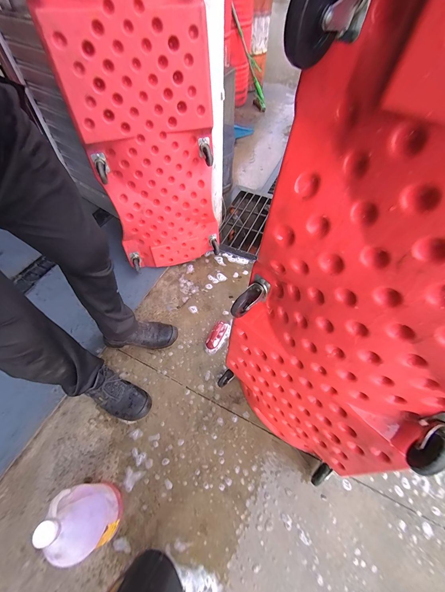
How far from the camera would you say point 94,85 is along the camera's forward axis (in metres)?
0.75

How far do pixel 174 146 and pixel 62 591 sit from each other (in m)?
1.37

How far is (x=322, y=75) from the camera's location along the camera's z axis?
0.28m

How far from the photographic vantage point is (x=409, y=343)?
1.077 feet

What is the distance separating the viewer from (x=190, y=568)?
0.67m

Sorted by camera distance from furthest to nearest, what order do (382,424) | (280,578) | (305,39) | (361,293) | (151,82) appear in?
(151,82) → (280,578) → (382,424) → (361,293) → (305,39)

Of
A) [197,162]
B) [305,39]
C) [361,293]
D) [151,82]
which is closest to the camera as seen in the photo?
[305,39]

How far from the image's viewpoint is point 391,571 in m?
0.67

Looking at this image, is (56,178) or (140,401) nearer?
(56,178)

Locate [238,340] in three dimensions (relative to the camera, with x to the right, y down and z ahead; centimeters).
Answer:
(4.2, 12.0, 67.0)

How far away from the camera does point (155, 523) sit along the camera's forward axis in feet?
2.35

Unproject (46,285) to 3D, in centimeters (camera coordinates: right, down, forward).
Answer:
(-86.5, -5.2, 122.3)

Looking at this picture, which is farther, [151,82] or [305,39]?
[151,82]

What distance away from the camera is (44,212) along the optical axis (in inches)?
19.97

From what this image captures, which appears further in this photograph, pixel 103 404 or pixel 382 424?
pixel 103 404

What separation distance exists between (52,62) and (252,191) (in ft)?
4.06

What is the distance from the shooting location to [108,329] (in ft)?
2.91

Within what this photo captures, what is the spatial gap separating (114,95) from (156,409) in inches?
41.18

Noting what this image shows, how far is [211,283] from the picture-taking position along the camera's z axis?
4.059ft

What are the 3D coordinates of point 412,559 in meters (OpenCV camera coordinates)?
(0.522, 0.725, 0.682)

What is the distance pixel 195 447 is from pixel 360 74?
0.96m

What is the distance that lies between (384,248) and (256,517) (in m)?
0.84

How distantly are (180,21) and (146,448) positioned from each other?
131.3 cm
